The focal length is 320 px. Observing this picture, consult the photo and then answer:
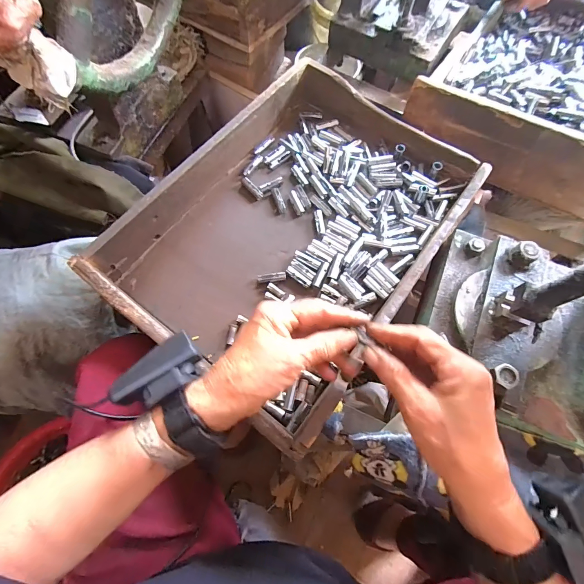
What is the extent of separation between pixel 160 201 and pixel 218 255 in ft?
0.322

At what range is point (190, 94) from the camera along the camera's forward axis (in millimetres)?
645

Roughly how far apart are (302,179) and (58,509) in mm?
445

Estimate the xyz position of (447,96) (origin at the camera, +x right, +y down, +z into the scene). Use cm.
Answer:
(23.1, -29.0, 47.7)

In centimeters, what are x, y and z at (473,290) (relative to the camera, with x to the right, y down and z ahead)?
(21.8, -0.2, 38.6)

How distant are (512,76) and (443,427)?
591mm

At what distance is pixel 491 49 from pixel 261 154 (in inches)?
21.22

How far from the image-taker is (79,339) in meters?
0.436

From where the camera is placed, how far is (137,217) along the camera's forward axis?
380 millimetres

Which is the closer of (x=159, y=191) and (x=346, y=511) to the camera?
(x=159, y=191)

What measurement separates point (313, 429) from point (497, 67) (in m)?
0.701

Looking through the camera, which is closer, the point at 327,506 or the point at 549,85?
the point at 549,85

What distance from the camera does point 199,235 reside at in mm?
448

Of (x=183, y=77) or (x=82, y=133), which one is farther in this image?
(x=183, y=77)

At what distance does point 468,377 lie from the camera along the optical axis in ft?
0.741

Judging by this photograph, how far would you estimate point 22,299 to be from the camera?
1.292 ft

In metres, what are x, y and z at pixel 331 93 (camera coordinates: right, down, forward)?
(0.062, -0.312, 0.505)

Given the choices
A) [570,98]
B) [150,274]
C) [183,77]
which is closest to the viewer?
[150,274]

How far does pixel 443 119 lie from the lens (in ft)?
1.650

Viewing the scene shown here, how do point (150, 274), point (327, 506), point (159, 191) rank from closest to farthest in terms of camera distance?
point (159, 191)
point (150, 274)
point (327, 506)

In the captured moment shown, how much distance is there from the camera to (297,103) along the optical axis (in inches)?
20.52

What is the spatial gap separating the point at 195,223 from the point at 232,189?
0.075 metres

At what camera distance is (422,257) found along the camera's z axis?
399 millimetres
